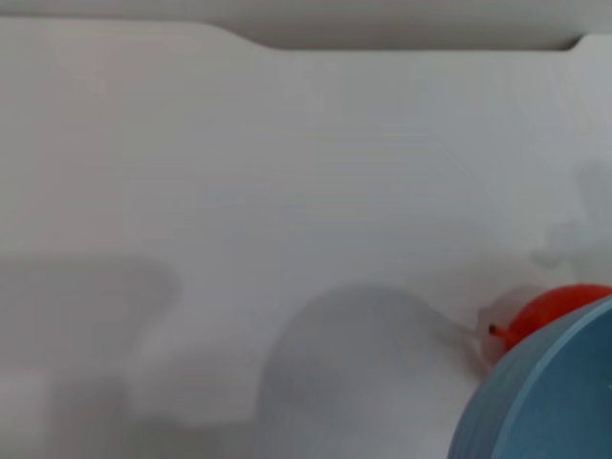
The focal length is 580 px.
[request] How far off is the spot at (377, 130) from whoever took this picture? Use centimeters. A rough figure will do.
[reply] 41 centimeters
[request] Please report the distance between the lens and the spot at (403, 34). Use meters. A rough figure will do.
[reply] 0.50 meters
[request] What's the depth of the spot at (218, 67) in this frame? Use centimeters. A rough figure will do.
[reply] 40 centimeters
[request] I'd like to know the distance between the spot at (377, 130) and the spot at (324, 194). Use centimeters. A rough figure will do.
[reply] 7 centimeters
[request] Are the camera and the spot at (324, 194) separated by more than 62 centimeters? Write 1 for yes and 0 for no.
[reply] 0
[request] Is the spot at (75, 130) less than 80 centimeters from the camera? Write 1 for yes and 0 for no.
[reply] 1
